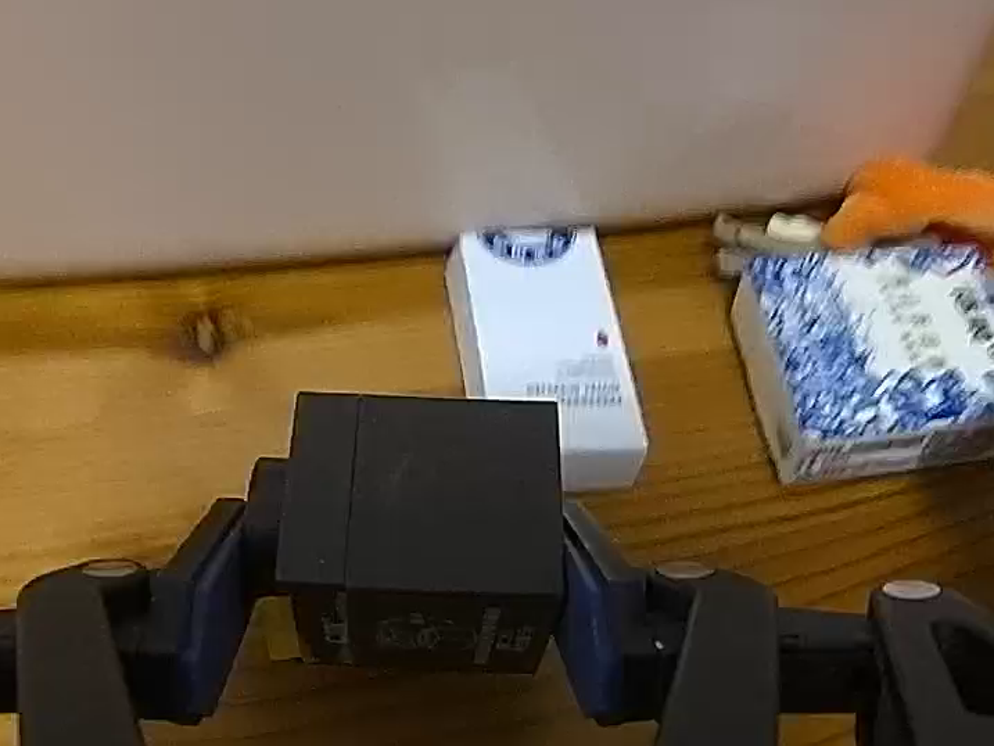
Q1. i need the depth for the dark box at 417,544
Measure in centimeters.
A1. 12.9 centimeters

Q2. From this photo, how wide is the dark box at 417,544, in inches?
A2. 1.4 inches

